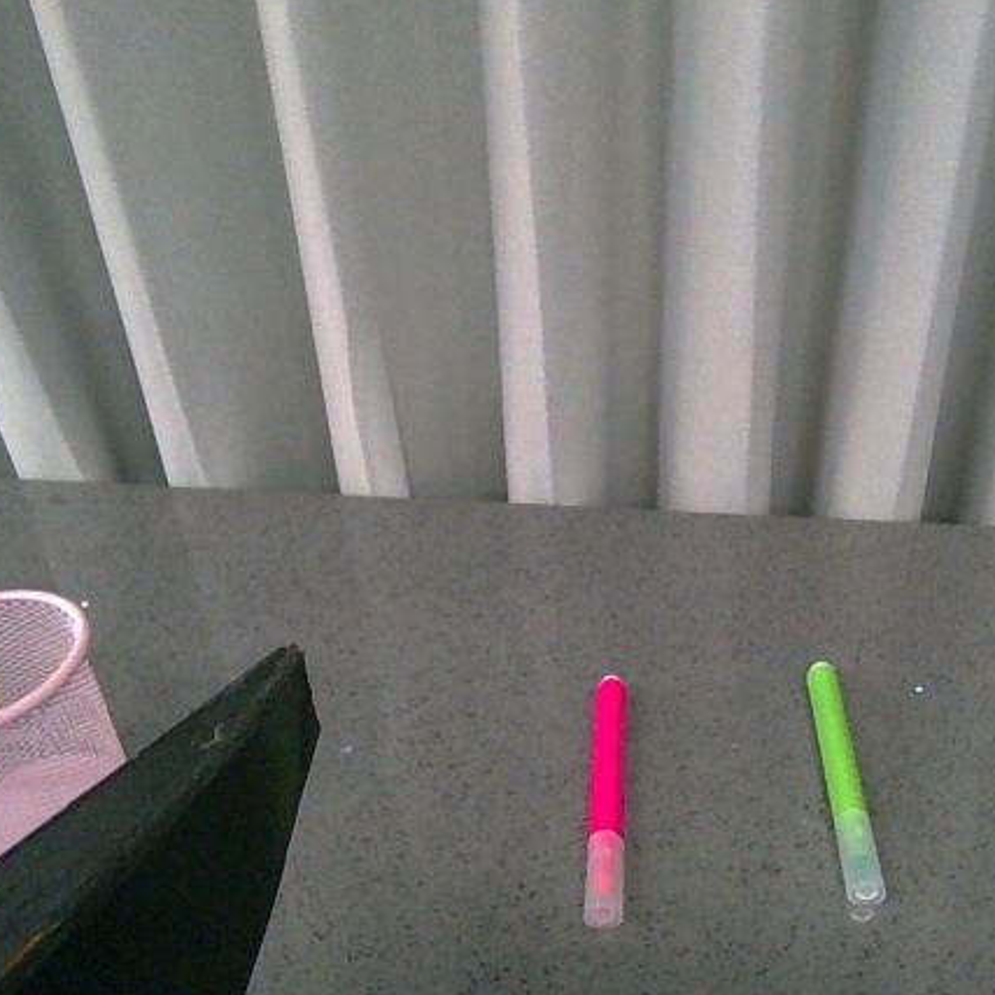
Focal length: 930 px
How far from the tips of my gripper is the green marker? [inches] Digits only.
14
